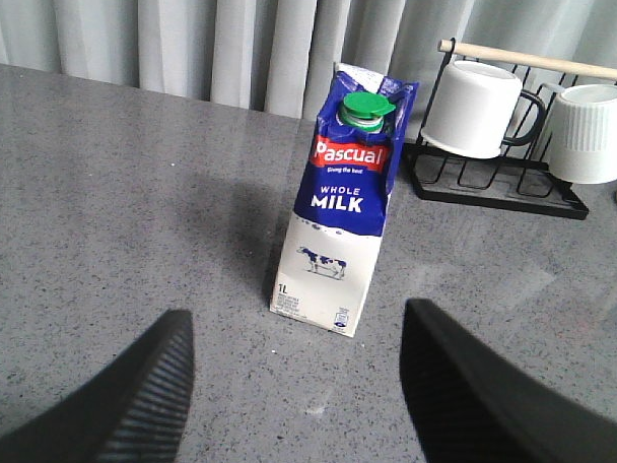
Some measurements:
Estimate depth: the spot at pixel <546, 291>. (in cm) The depth is 52.5 centimeters.
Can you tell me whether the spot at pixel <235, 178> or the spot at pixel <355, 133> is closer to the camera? Closer: the spot at pixel <355, 133>
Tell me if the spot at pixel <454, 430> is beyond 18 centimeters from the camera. No.
